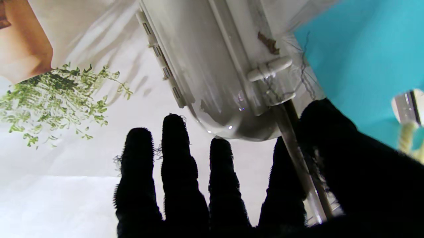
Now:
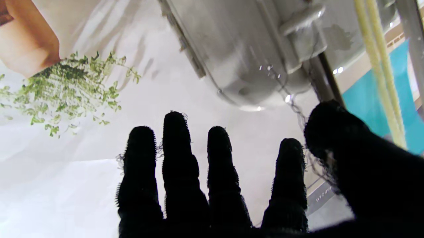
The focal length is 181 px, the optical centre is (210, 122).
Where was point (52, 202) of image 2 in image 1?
[18, 218]
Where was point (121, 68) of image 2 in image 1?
[113, 82]
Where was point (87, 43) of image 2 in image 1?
[82, 55]
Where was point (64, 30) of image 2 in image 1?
[60, 41]
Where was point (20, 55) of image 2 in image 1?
[11, 60]
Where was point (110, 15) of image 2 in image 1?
[108, 30]
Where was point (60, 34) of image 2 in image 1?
[55, 44]
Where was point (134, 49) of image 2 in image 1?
[129, 65]
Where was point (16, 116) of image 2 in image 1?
out of view
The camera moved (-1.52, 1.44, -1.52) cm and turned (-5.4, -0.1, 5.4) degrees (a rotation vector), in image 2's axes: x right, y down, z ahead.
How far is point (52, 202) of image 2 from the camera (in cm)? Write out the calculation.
Same point in image 1: (18, 218)
Lens distortion: too large to triangulate
Estimated depth ≈ 31.2 cm
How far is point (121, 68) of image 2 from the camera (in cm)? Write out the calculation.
Same point in image 1: (113, 82)
Lens distortion: small
Corrected for the turn = (113, 82) rotated by (5.4, 0.1, -5.4) degrees = (107, 73)
Disparity in x = 107 - 121 = -14 px
Pixels from centre = 107 - 210 = -103 px
Depth = (focal length × move right - pixels from centre × move ahead) / disparity = (181 × (-1.52) - (-103) × (-1.52)) / (-14) = (-275.12 - 156.56) / (-14) = -431.68 / (-14) = 30.8 cm
